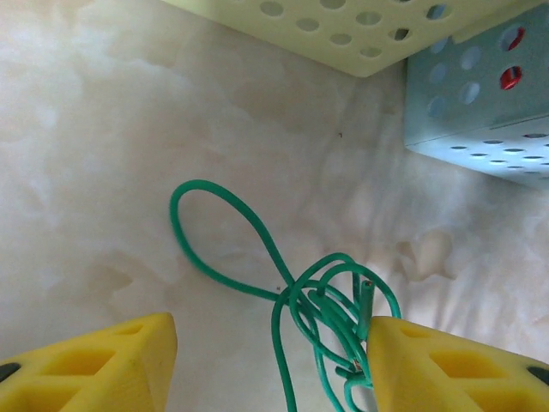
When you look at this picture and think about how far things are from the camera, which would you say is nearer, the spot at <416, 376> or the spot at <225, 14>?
the spot at <416, 376>
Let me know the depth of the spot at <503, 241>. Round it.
8 inches
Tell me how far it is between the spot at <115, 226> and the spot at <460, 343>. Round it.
4 inches
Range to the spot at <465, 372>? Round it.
3 inches
